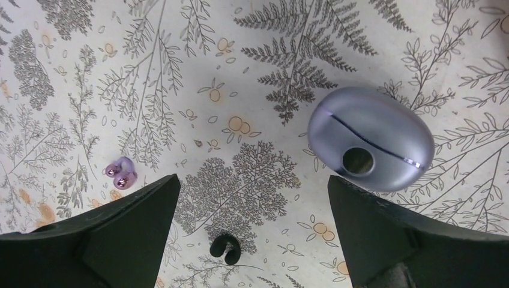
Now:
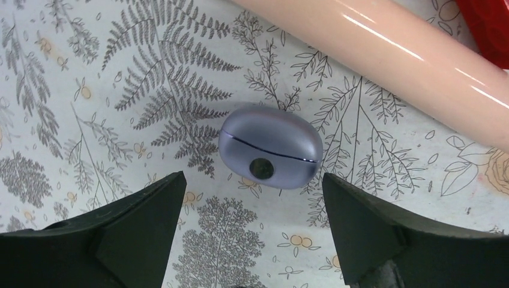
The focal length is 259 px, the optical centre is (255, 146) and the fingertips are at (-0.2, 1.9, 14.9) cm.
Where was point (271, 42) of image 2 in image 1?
[471, 24]
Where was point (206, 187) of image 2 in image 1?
[269, 129]
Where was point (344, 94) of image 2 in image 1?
[495, 130]
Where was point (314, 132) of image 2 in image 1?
[432, 147]
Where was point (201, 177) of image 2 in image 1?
[271, 117]
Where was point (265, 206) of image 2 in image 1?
[315, 181]
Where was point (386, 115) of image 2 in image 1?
out of view
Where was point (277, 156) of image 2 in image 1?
[381, 153]
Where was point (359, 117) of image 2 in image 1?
[487, 161]
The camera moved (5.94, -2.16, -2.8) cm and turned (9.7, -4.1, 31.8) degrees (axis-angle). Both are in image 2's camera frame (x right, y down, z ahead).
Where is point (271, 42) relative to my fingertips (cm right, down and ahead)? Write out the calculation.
In image 1: (471, 24)
Lens distortion: small
With the camera's turn undone = (471, 24) rotated by (-9.7, 4.1, -31.8) degrees = (397, -26)
Shift in x = 397 − 271 = 126 px
Pixels from centre = 397 − 255 = 142 px
Depth = (focal length × move right − pixels from centre × move ahead) ÷ shift = (259 × 5.94 − 142 × (-2.8)) ÷ 126 = (1538.46 − (-397.6)) ÷ 126 = 1936.06 ÷ 126 = 15.4 cm
Right of the camera = (x − centre x) × depth ÷ focal length = (271 − 255) × 15.4 ÷ 259 = 1.0 cm
Down from the camera = (y − centre y) × depth ÷ focal length = (42 − 146) × 15.4 ÷ 259 = -6.2 cm
From the fingertips = (right, down, depth) − fingertips = (1.0, -6.2, 15.4) − (-0.2, 1.9, 14.9) = (1.2, -8.1, 0.5) cm
Between the fingers? no
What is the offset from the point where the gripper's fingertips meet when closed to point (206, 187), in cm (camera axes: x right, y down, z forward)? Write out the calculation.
In image 1: (269, 129)
Lens distortion: small
With the camera's turn undone = (269, 129) rotated by (-9.7, 4.1, -31.8) degrees = (288, 161)
Shift in x = 288 − 206 = 82 px
Pixels from centre = 288 − 255 = 33 px
Depth = (focal length × move right − pixels from centre × move ahead) ÷ shift = (259 × 5.94 − 33 × (-2.8)) ÷ 82 = (1538.46 − (-92.4)) ÷ 82 = 1630.86 ÷ 82 = 19.9 cm
Right of the camera = (x − centre x) × depth ÷ focal length = (206 − 255) × 19.9 ÷ 259 = -3.8 cm
Down from the camera = (y − centre y) × depth ÷ focal length = (187 − 146) × 19.9 ÷ 259 = 3.2 cm
From the fingertips = (right, down, depth) − fingertips = (-3.8, 3.2, 19.9) − (-0.2, 1.9, 14.9) = (-3.6, 1.3, 5.0) cm
Between the fingers? no
